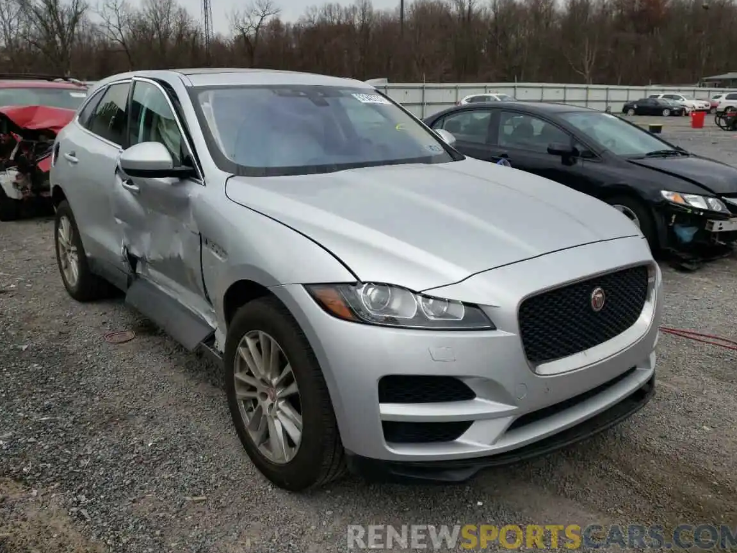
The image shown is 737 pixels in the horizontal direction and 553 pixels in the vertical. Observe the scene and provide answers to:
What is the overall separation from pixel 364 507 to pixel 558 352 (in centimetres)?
102

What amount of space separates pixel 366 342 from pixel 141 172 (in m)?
1.65

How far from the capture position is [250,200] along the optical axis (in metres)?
2.90

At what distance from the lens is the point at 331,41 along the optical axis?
69.9m

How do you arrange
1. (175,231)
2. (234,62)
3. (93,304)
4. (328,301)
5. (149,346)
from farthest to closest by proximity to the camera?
(234,62)
(93,304)
(149,346)
(175,231)
(328,301)

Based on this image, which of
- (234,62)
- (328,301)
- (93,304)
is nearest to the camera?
(328,301)

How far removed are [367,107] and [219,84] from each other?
3.02 ft

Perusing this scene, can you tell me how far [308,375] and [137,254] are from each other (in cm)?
195

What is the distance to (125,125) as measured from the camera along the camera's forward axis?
4.23m

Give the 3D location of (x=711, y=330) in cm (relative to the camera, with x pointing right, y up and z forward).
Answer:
(244, -39, 472)

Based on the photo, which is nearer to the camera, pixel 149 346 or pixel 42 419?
pixel 42 419

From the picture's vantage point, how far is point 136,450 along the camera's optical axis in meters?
3.13

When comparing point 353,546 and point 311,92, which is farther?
point 311,92

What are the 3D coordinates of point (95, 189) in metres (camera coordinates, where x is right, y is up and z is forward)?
(-1.83, 0.58, 4.37)

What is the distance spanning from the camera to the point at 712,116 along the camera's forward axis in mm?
41190

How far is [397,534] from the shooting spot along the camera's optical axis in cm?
258

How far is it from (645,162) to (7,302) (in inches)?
232

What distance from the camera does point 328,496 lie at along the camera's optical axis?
2.78m

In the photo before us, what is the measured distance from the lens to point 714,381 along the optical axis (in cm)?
391

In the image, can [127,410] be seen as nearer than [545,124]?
Yes

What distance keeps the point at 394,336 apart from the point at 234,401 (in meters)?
1.09

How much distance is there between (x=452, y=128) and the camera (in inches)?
310

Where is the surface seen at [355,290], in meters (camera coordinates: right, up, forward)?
(-0.05, -0.05, 2.34)
